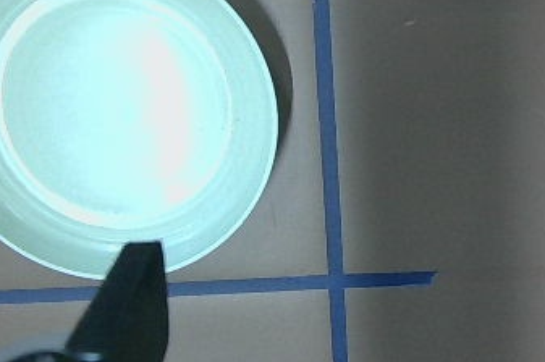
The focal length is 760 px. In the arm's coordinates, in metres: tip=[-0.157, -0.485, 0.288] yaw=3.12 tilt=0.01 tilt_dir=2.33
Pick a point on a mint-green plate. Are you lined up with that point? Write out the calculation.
Mint-green plate: pixel (102, 102)
Spot straight below the gripper: (363, 40)
Offset right in the image ≈ -0.154 m
Offset up in the image ≈ -0.033 m
Image right, in the arm's axes = (cos(yaw), sin(yaw)) = (cos(3.12), sin(3.12)) = (-1.000, 0.022)
Image up, in the arm's axes = (-sin(yaw), cos(yaw)) = (-0.022, -1.000)
Move = offset right × image right + offset up × image up = -0.154 × (-1.000, 0.022) + (-0.033) × (-0.022, -1.000) = (0.155, 0.030) m
Goal = tip + move = (-0.157, -0.485) + (0.155, 0.030) = (-0.002, -0.455) m
Distance to move = √(0.155² + 0.030²) = 0.158 m
Lined up (within 0.02 m)? 0.158 ≥ 0.02, so no
